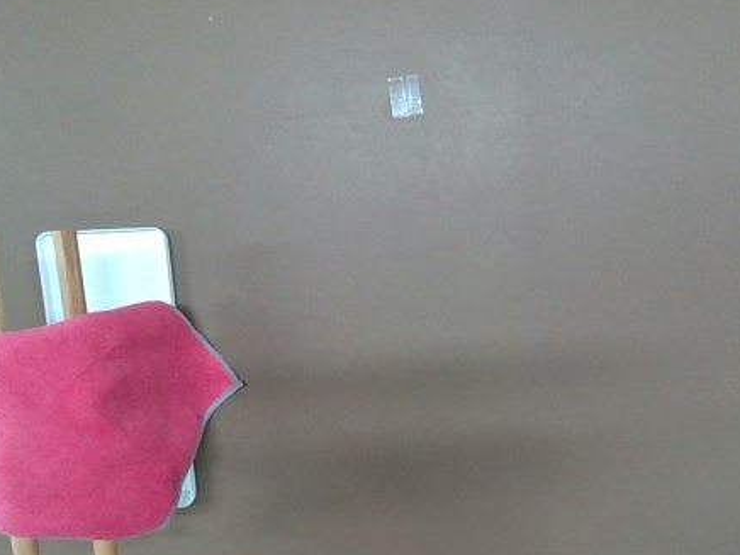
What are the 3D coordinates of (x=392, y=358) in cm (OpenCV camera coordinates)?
(2.0, 6.8, 54.6)

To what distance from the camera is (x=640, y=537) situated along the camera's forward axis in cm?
53.7

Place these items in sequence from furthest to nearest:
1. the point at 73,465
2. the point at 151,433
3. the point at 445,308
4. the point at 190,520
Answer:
1. the point at 190,520
2. the point at 445,308
3. the point at 151,433
4. the point at 73,465

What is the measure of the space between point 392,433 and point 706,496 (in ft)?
0.911

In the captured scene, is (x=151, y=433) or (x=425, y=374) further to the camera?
(x=425, y=374)

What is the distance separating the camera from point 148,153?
552 mm

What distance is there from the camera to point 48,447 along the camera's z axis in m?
0.446

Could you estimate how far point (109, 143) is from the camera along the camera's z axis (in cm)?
55.4

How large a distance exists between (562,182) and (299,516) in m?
0.359

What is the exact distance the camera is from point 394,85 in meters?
0.529

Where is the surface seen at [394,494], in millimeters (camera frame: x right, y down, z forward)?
(21, 188, 555)

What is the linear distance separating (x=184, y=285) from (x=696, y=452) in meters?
0.454

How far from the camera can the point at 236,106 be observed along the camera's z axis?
54.2 centimetres

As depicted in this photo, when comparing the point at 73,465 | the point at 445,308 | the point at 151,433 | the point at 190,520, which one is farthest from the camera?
the point at 190,520

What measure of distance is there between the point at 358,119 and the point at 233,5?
128mm

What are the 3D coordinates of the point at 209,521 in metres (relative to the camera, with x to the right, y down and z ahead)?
(-0.140, 0.214, 0.573)

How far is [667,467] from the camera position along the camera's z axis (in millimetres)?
530

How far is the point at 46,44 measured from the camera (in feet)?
1.812

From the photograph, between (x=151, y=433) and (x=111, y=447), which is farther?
(x=151, y=433)

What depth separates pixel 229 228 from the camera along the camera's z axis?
21.66 inches

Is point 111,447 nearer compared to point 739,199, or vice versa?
point 111,447

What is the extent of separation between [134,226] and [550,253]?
338mm

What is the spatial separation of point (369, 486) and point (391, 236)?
214 mm
